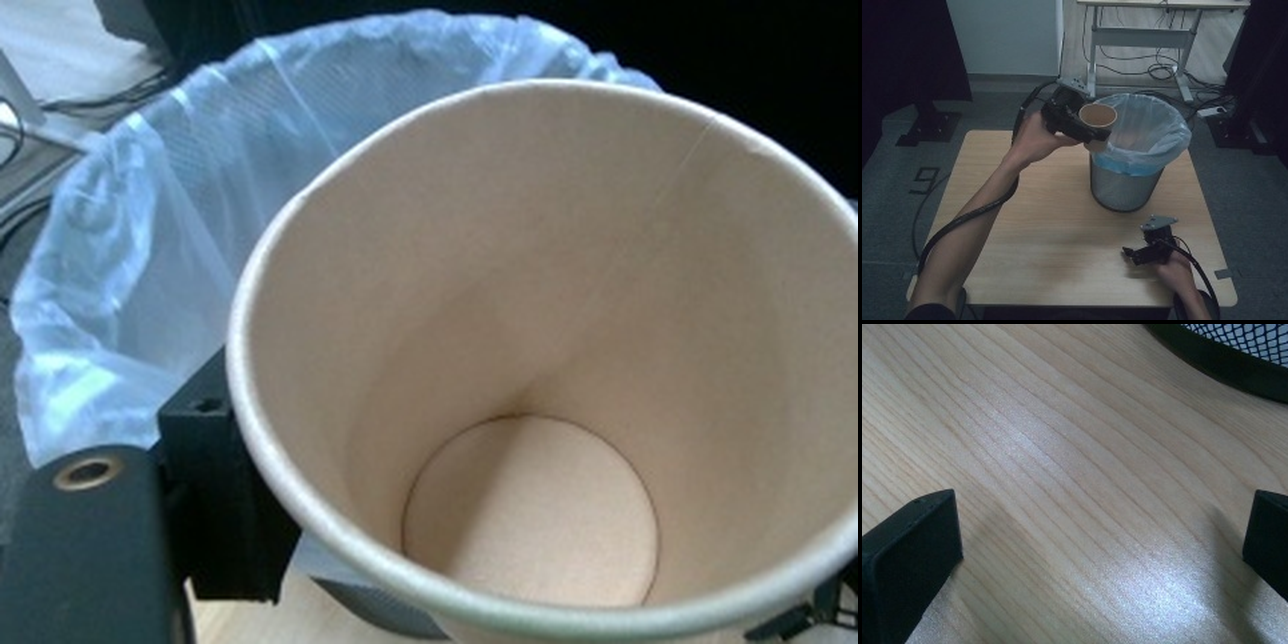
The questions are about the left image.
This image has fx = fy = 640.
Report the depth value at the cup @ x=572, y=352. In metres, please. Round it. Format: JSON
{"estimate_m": 0.14}
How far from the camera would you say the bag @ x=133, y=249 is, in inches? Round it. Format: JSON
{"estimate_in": 9}
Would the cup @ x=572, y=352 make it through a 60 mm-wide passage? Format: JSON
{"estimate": false}
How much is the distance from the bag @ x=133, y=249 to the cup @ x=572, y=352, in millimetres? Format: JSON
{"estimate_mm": 187}
